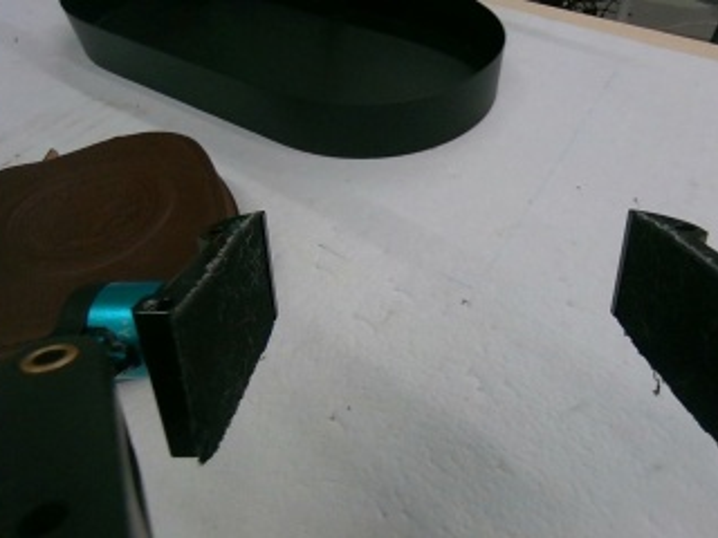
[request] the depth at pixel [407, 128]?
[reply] 9.0 in.
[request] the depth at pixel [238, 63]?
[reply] 12.3 in.
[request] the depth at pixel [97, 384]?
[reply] 2.5 in.
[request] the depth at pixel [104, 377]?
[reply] 2.6 in.
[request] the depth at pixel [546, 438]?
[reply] 5.7 in.
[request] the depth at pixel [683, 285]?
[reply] 3.2 in.
